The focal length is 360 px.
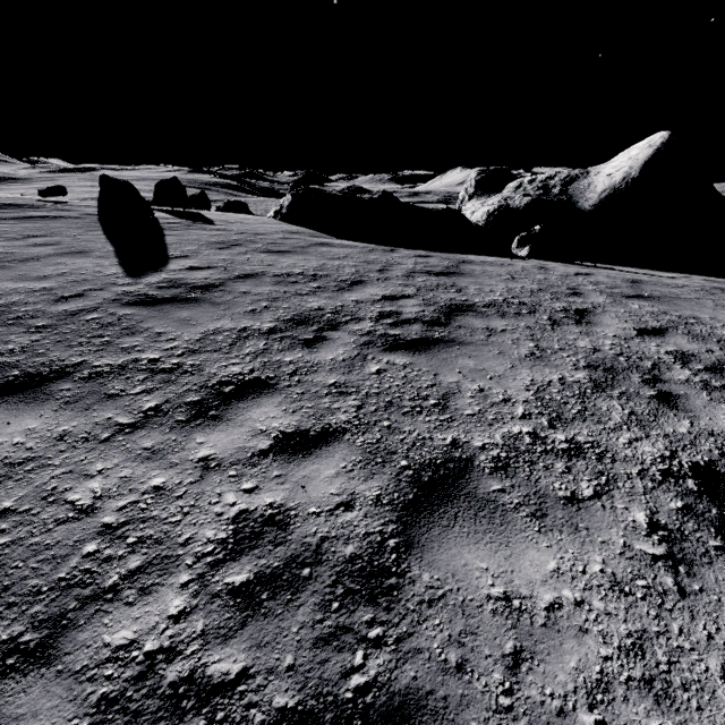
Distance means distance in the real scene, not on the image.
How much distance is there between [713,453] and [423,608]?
3069 mm

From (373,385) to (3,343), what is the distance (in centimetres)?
445

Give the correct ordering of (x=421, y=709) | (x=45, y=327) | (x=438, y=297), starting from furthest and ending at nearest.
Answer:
1. (x=438, y=297)
2. (x=45, y=327)
3. (x=421, y=709)

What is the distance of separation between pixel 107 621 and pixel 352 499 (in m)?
1.47

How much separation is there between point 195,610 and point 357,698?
921 mm

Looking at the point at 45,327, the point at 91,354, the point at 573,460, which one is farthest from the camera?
the point at 45,327

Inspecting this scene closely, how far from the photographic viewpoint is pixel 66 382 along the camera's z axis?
12.1 ft

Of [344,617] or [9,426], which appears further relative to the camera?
[9,426]

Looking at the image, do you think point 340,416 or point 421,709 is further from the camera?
point 340,416

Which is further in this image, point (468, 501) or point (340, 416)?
point (340, 416)

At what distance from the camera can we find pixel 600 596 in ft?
6.75

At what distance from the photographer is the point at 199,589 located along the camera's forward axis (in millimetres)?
1991

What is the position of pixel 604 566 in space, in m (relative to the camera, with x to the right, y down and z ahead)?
(1.48, 1.25, 2.21)

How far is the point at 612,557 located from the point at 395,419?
183 cm

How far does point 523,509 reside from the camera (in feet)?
8.43

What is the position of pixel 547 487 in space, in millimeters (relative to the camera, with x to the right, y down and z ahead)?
(1410, 953, 2760)

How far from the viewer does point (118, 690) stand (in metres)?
1.60

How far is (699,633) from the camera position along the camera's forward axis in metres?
1.91

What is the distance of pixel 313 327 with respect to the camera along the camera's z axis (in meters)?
5.22

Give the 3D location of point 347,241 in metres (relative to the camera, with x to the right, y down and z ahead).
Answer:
(-0.52, -4.08, 12.27)

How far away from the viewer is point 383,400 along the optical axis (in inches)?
145

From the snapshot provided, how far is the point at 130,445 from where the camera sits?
294 centimetres

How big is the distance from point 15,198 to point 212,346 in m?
18.6
